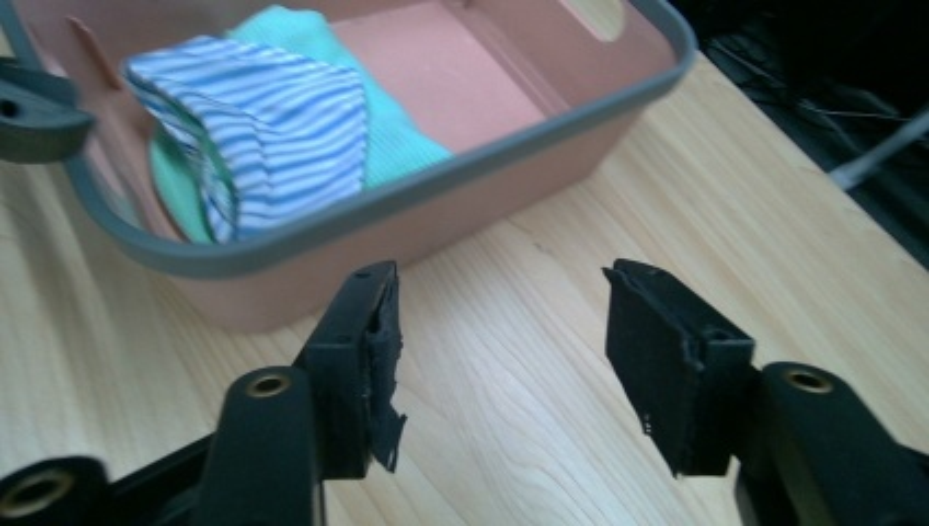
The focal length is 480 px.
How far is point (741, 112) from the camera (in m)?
0.368
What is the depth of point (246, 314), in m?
0.191
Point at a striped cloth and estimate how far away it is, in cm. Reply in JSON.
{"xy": [259, 110], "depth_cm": 23.4}
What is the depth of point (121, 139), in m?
0.238
